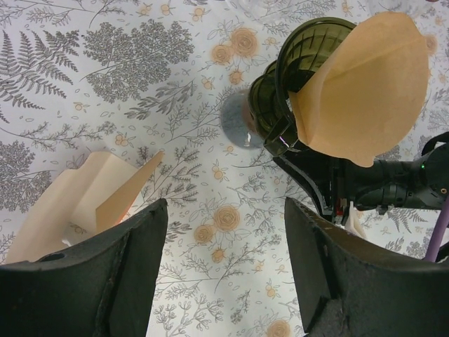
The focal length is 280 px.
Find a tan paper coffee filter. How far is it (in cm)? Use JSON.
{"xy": [360, 103], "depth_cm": 18.3}
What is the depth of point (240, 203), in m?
0.412
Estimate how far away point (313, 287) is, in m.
0.099
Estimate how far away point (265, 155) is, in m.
0.423
